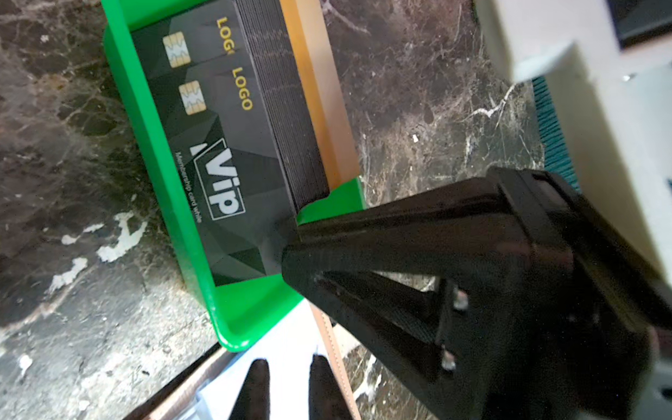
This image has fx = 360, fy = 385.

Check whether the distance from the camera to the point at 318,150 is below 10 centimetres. no
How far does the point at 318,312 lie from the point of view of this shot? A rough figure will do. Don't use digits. twenty-two centimetres
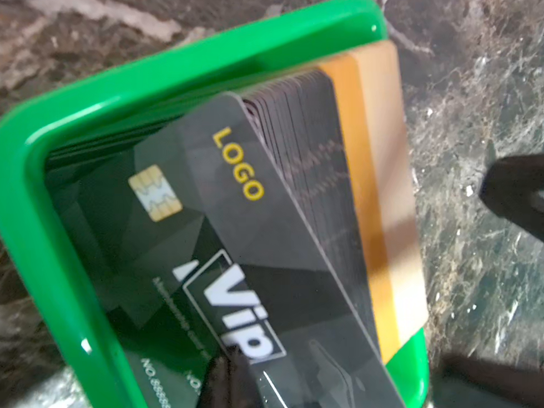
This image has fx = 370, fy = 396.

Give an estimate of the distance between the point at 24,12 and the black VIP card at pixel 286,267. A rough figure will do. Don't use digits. eight centimetres
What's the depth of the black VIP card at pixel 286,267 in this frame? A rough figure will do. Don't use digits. eight centimetres
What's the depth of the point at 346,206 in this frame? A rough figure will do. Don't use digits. nine centimetres
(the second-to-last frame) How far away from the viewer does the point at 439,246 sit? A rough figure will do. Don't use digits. eleven centimetres
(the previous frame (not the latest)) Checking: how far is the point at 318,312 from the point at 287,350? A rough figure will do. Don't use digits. three centimetres
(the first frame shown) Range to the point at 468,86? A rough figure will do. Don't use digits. thirty-eight centimetres
